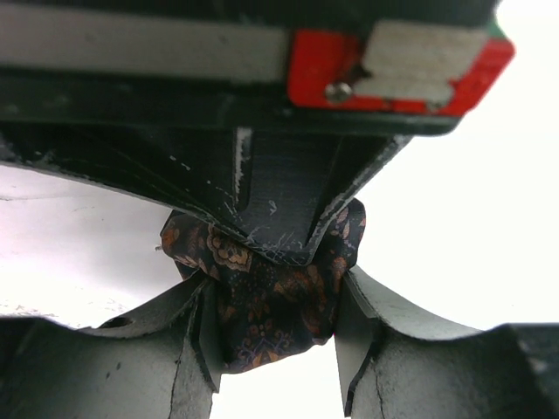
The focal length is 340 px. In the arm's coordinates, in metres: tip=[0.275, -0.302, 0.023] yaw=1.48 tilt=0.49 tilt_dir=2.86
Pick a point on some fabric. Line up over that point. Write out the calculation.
Fabric: at (276, 309)
Where the gripper would land: (281, 253)
Error right in the image ≈ -0.005 m
Error up in the image ≈ 0.004 m
Image right, in the arm's axes = (cos(yaw), sin(yaw)) = (cos(1.48), sin(1.48)) = (0.091, 0.996)
Image up, in the arm's axes = (-sin(yaw), cos(yaw)) = (-0.996, 0.091)
Move = error right · image right + error up · image up = -0.005 · (0.091, 0.996) + 0.004 · (-0.996, 0.091) = (-0.004, -0.005) m
Goal = tip + move = (0.275, -0.302) + (-0.004, -0.005) = (0.271, -0.307) m
Distance to move = √((-0.004)² + (-0.005)²) = 0.006 m
Lined up to begin with (within 0.02 m)? 0.006 < 0.02, so yes
